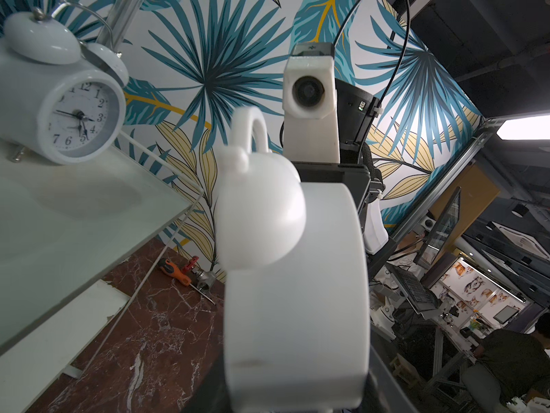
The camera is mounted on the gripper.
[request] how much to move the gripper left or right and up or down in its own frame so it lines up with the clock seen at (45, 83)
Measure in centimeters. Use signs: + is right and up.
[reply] [-17.2, 8.6]
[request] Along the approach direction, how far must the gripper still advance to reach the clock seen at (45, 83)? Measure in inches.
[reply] 4.5
